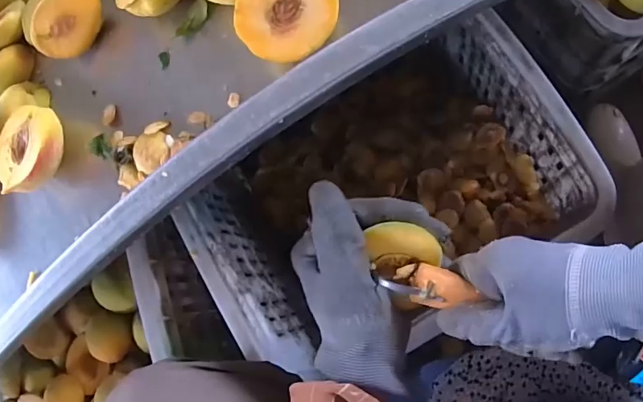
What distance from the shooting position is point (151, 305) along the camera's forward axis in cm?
46.8

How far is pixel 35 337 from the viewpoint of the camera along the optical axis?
51.2 centimetres

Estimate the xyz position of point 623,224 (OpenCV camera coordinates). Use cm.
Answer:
(35.8, 1.6, 51.2)

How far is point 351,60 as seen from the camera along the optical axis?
24.8 centimetres

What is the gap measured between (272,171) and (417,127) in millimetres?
224

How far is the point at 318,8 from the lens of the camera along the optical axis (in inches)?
10.89

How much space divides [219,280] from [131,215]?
18.8cm

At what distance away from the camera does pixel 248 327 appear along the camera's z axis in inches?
16.88

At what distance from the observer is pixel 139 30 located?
349mm

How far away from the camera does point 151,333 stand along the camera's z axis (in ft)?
1.487

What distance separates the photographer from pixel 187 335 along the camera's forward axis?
0.539m

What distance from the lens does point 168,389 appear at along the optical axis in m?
0.283

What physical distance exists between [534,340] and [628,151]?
0.455 metres

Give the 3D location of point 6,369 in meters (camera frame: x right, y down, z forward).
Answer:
(-0.403, 0.186, 0.502)

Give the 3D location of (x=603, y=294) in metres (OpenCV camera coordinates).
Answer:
(0.136, 0.041, 0.207)
